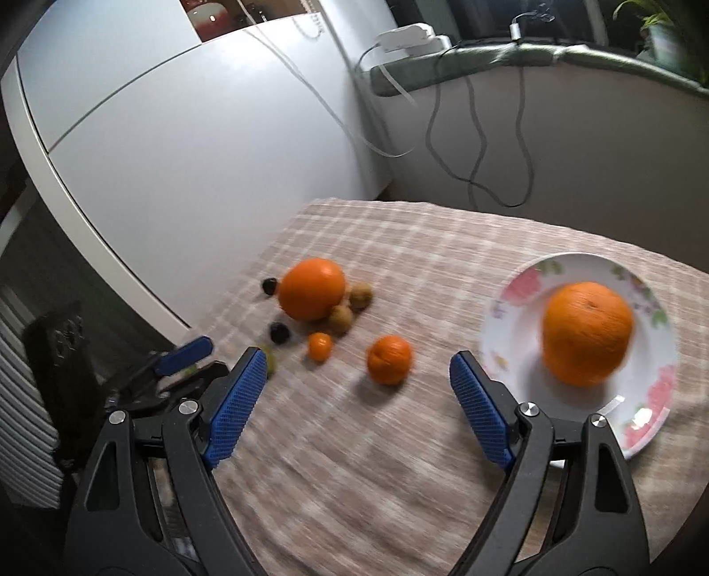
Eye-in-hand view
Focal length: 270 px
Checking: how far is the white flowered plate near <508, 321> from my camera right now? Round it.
about 0.19 m

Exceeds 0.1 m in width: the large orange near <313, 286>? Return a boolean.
false

